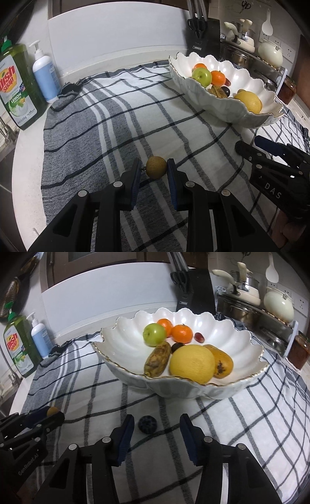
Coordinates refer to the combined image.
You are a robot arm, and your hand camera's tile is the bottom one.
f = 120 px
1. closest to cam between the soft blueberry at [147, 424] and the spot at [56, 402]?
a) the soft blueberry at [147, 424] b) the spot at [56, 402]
a) the soft blueberry at [147, 424]
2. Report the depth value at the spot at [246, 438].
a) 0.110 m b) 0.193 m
a) 0.110 m
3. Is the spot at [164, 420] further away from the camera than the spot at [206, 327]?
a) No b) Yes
a) No
